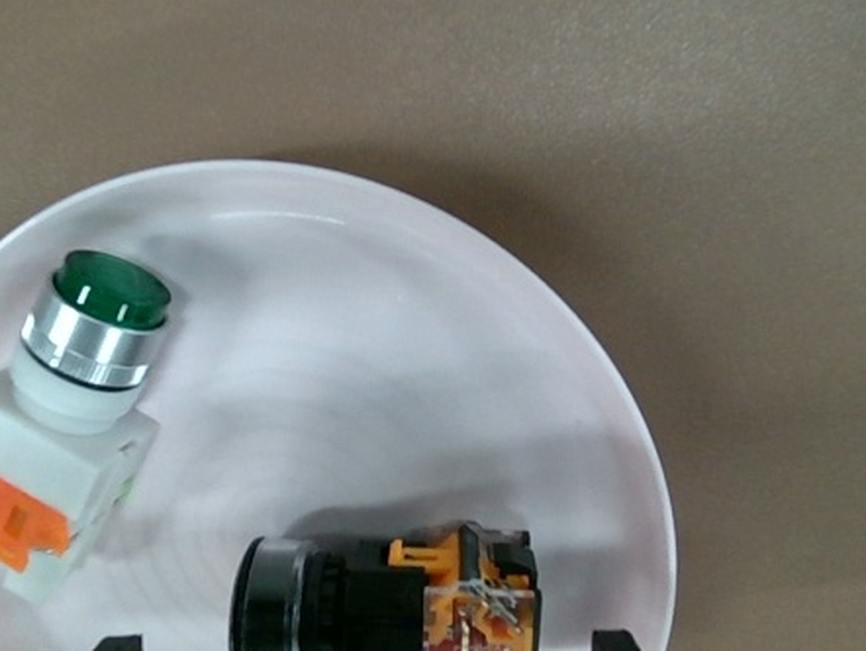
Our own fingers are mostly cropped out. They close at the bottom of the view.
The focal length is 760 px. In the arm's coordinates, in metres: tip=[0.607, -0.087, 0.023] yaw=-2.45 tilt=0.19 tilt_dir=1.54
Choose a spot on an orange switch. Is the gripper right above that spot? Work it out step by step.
Orange switch: pixel (384, 632)
Where the gripper would land: (368, 642)
Error right in the image ≈ 0.003 m
Error up in the image ≈ 0.002 m
Image right, in the arm's axes = (cos(yaw), sin(yaw)) = (cos(-2.45), sin(-2.45)) = (-0.770, -0.638)
Image up, in the arm's axes = (-sin(yaw), cos(yaw)) = (0.638, -0.770)
Move = error right × image right + error up × image up = 0.003 × (-0.770, -0.638) + 0.002 × (0.638, -0.770) = (-0.001, -0.003) m
Goal = tip + move = (0.607, -0.087) + (-0.001, -0.003) = (0.606, -0.090) m
Length of the move = √((-0.001)² + (-0.003)²) = 0.003 m
Lined up (within 0.02 m)? 0.003 < 0.02, so yes
